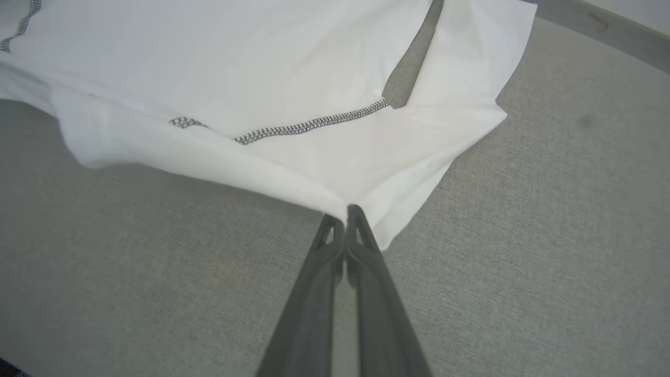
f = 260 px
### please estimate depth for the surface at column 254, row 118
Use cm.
Roughly 20 centimetres.

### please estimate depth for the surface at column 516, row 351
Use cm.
Roughly 16 centimetres.

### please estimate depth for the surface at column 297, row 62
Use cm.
Roughly 22 centimetres.

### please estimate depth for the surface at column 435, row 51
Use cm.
Roughly 22 centimetres.

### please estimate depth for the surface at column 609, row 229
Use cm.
Roughly 19 centimetres.

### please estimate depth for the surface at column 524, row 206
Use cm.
Roughly 19 centimetres.

